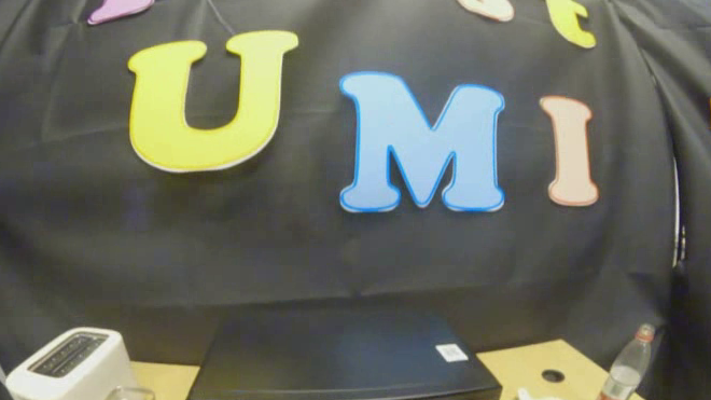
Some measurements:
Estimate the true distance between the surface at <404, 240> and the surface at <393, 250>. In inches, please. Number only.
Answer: 1.1
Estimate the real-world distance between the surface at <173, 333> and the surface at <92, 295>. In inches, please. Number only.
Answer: 8.2
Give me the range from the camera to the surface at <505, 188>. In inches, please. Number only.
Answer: 26.2
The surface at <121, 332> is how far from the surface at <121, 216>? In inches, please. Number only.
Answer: 11.8
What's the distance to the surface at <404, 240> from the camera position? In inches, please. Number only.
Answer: 25.2
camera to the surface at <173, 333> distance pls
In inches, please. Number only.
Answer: 23.3
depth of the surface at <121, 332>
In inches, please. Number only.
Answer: 22.3
